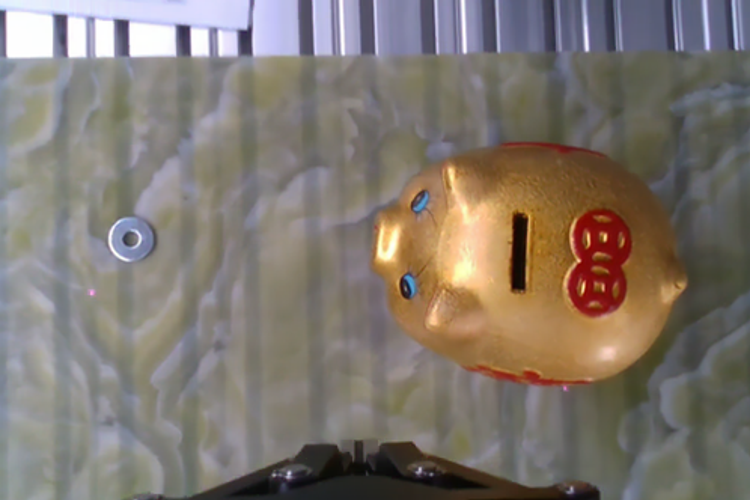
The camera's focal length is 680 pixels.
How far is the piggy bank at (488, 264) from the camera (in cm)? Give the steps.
Physical size ≈ 15.6 cm
Endpoints: (372, 264), (681, 264)
Apparent size = 681 − 372 = 309 px
Distance = focal length × physical size / apparent size = 680 × 15.6 / 309 = 34.3 cm
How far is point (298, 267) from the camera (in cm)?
43.7
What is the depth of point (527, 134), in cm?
44.3
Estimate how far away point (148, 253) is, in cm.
43.6
